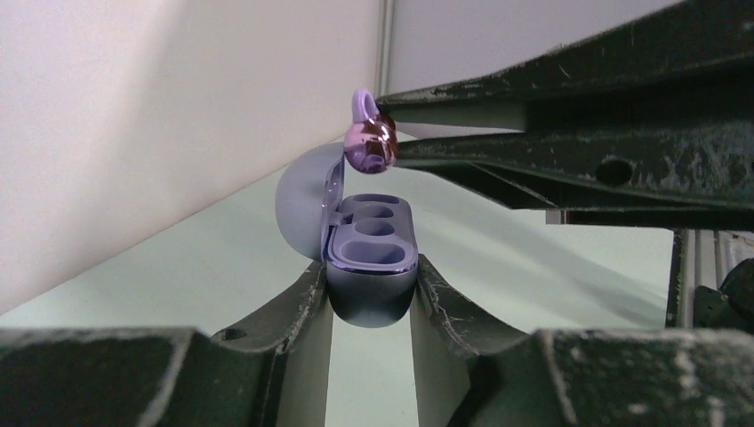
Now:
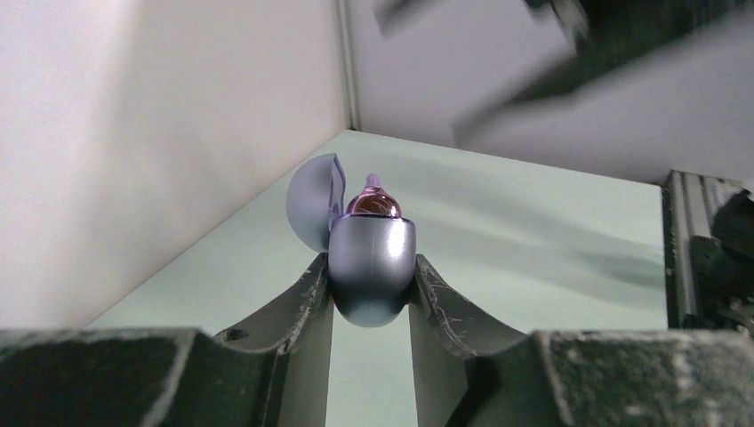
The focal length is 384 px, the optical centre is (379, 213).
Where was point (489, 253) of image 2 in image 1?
[495, 270]
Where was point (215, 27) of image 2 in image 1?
[262, 6]
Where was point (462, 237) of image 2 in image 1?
[471, 250]
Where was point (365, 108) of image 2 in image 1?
hidden
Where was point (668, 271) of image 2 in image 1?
[669, 316]
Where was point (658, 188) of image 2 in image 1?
[671, 233]
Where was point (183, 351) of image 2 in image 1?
on the gripper
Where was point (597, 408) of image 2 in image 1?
on the gripper
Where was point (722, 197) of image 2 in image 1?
[734, 253]
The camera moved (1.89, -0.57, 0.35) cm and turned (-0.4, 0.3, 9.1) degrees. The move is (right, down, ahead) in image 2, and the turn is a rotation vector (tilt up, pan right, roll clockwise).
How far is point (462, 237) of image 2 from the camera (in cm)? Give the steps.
In image 1: (471, 250)
Lens distortion: small
Corrected for the turn = (471, 250) rotated by (0.4, -0.3, -9.1) degrees = (473, 232)
Disparity in x = 473 - 462 = 11 px
Pixels from centre = 473 - 379 = 94 px
Depth = (focal length · move right - pixels from centre · move ahead) / disparity = (384 · 1.89 - 94 · 0.35) / 11 = (725.76 - 32.9) / 11 = 692.86 / 11 = 63.0 cm
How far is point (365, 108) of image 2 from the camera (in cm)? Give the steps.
In image 1: hidden, so can't triangulate
Depth ≈ 100.8 cm
